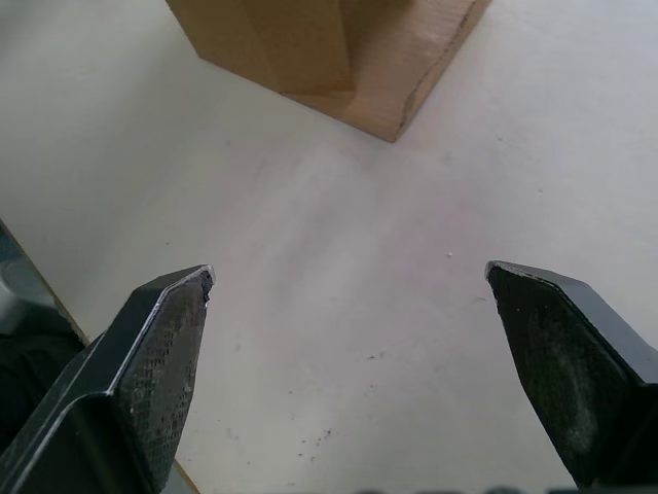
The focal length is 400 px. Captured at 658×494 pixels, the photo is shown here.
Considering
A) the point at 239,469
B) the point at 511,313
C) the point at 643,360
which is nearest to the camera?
the point at 643,360

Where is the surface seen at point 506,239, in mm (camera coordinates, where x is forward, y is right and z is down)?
(146, 65, -2)

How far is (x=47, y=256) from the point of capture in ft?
0.627

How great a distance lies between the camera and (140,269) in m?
0.177

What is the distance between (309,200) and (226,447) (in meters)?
0.101

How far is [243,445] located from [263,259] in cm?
7.1

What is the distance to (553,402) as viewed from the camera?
0.074m

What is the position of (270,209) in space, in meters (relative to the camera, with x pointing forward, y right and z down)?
(0.175, -0.025, -0.015)

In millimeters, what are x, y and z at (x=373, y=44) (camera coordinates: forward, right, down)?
(191, 22, -95)

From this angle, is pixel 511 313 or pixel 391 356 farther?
pixel 391 356

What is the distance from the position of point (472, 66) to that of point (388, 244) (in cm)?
8.9

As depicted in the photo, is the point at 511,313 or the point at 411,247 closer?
the point at 511,313

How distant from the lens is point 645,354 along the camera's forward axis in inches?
2.41

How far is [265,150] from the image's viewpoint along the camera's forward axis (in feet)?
0.600

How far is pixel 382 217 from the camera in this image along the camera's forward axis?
160 mm

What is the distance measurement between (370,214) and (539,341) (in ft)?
0.299

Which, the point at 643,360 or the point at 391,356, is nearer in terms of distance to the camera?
the point at 643,360

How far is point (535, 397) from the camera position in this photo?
80 millimetres

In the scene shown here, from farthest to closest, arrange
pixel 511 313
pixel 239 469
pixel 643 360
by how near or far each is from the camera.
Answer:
pixel 239 469
pixel 511 313
pixel 643 360

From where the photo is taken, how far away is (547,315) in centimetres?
7.7

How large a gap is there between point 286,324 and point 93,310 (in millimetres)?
87

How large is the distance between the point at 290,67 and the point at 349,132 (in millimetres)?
42

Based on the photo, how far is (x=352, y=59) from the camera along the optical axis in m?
0.190
